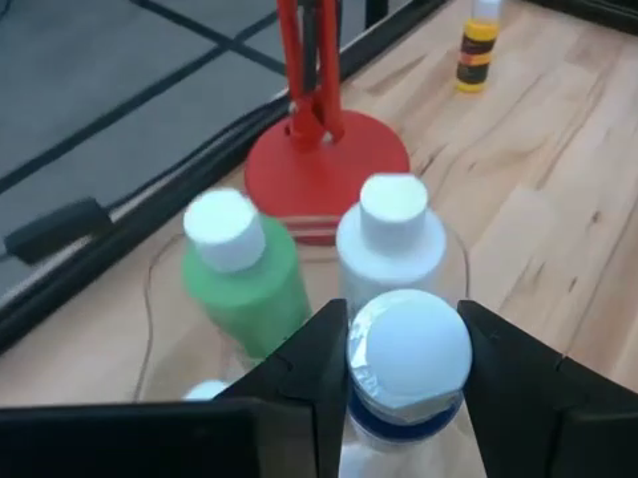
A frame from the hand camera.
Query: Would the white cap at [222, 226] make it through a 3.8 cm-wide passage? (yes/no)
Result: yes
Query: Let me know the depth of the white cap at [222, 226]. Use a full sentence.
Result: In camera coordinates, the white cap at [222, 226] has a depth of 16.1 cm.
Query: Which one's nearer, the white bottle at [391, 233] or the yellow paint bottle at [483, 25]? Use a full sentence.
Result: From the camera's viewpoint, the closer of the white bottle at [391, 233] and the yellow paint bottle at [483, 25] is the white bottle.
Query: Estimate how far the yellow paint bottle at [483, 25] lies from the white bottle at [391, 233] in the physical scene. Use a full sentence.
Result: Going straight from the white bottle at [391, 233] to the yellow paint bottle at [483, 25] covers 34.0 cm.
